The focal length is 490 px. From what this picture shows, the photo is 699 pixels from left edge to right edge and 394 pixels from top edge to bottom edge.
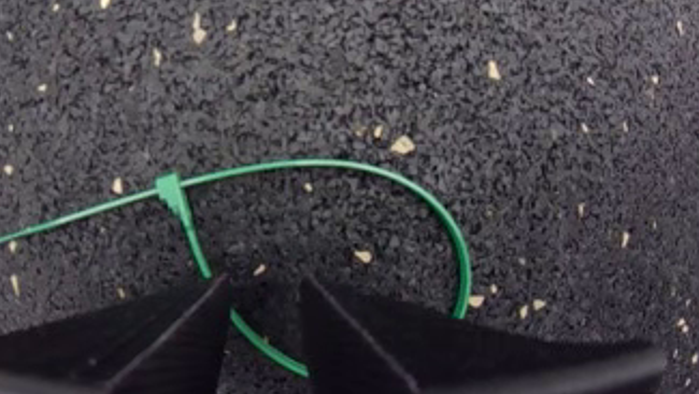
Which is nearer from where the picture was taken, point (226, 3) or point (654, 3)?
point (226, 3)

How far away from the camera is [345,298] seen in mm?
84

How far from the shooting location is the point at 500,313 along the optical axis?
142 mm

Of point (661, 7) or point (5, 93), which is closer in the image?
point (5, 93)

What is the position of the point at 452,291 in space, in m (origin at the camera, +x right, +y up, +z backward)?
(0.030, -0.028, -0.139)

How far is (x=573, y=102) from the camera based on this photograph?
0.14 m

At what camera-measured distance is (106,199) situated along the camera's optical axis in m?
0.12

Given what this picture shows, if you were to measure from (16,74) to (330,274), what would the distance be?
106 mm

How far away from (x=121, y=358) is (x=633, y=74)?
0.17 metres

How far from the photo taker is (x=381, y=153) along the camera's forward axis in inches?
5.18

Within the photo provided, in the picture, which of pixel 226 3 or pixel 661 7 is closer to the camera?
pixel 226 3

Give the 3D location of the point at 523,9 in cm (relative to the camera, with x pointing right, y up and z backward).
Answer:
(5.6, 5.6, -13.7)

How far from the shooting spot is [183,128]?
0.12 metres

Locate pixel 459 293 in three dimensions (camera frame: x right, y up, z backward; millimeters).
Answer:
(32, -28, -138)

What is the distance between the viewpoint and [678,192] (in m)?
0.15

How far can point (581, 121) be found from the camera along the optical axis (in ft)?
0.47

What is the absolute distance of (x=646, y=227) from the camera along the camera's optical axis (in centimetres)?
15.2

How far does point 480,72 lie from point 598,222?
0.211 ft

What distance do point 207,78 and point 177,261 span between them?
5.0 centimetres

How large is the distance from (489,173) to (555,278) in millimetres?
42
